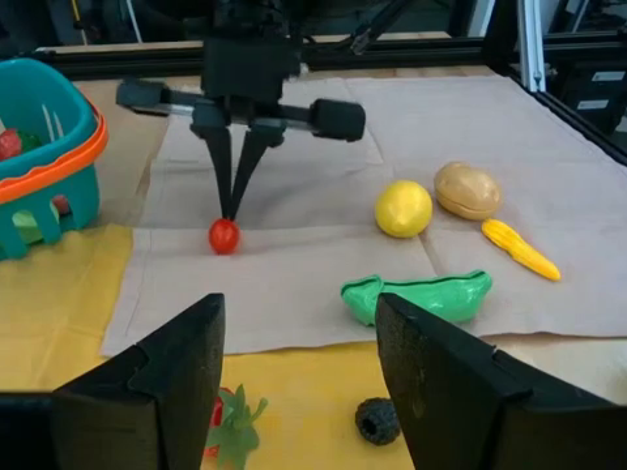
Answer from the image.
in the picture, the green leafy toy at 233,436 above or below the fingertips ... below
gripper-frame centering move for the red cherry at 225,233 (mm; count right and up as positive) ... -41, -49
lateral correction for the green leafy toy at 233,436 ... left
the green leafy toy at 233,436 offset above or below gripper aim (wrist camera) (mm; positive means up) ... -105
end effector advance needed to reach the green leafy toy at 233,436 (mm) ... 64
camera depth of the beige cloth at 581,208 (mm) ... 362
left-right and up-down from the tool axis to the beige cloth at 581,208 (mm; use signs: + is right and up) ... 262, -43
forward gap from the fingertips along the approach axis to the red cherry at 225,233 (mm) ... 205
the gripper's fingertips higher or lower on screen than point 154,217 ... lower
